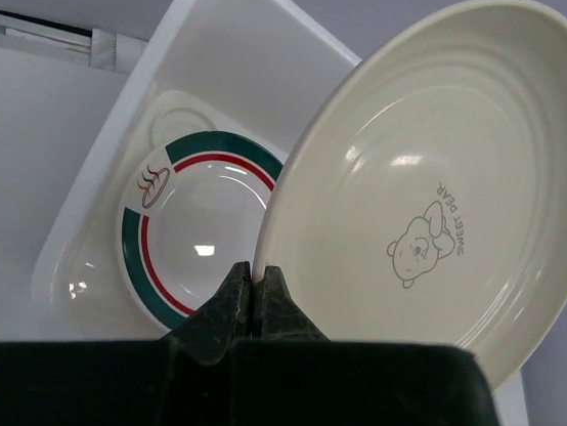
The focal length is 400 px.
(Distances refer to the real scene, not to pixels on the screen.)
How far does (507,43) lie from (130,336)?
0.341m

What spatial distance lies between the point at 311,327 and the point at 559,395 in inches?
31.44

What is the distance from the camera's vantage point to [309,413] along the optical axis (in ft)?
0.101

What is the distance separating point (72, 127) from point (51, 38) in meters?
0.088

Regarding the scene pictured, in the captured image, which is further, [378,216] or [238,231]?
[238,231]

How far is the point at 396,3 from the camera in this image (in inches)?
14.35

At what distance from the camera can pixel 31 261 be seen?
32.1cm

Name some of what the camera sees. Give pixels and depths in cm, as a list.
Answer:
- bin (221, 41): 33.8 cm
- green-red-rimmed plate (194, 230): 38.7 cm
- cream plate (445, 175): 18.8 cm

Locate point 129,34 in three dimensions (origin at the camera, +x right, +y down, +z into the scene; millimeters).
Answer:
(-153, -178, 400)

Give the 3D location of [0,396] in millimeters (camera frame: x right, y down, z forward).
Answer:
(-23, 15, 31)

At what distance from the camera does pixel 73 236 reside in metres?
0.319

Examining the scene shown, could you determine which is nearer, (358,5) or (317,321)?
(317,321)

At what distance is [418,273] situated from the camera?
19.8 centimetres

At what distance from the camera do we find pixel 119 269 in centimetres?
34.2

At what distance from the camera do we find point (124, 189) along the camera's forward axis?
0.349 metres

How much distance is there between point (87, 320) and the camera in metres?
0.333

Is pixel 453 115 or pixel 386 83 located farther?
pixel 453 115

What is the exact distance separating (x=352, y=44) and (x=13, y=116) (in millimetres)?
322
